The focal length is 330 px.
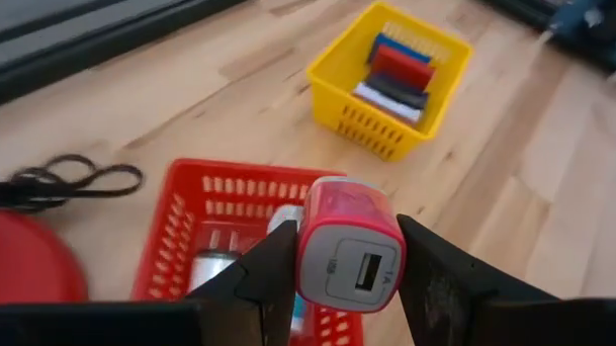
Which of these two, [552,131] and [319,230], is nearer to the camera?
[319,230]

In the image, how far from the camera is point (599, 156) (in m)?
0.350

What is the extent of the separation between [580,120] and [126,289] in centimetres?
49.1

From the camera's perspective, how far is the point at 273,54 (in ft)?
1.168

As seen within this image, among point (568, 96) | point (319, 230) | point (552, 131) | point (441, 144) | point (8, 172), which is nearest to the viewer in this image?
point (319, 230)

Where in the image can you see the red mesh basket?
(209, 206)

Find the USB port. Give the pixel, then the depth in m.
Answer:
(360, 276), 0.087 m

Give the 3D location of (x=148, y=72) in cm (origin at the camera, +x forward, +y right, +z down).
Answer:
(31.3, -15.1, -9.5)

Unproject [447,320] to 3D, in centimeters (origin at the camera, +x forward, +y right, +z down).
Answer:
(6.6, 2.9, 3.0)

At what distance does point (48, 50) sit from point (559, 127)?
0.521 metres

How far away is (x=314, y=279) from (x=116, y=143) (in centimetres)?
24.3

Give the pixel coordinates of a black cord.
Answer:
(61,180)

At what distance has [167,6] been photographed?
342 millimetres

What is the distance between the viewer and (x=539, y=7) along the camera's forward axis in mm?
489

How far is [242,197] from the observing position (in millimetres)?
219

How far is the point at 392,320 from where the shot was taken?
22.4cm

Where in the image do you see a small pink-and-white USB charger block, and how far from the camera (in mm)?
(344, 206), 89 mm

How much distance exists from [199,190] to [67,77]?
7.64 inches

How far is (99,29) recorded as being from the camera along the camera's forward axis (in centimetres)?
30.6

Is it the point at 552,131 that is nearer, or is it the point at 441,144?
the point at 441,144

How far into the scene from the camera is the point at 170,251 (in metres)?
0.190

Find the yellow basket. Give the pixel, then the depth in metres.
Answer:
(389, 74), 0.336 metres
